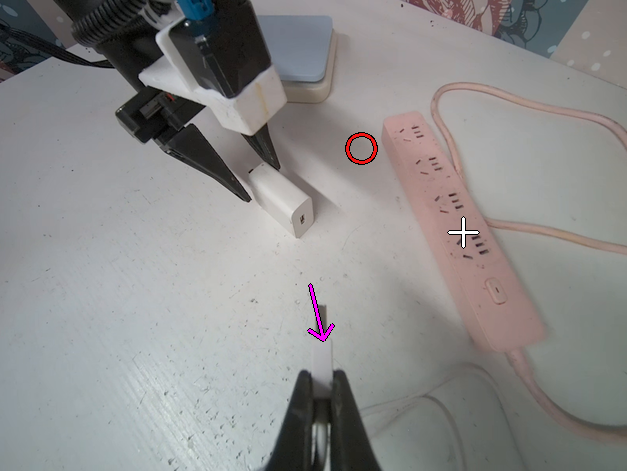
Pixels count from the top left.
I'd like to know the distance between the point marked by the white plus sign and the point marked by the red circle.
0.143 m
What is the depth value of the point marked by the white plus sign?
0.223 m
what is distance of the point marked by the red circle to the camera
0.306 m
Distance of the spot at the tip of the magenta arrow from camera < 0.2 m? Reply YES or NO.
YES
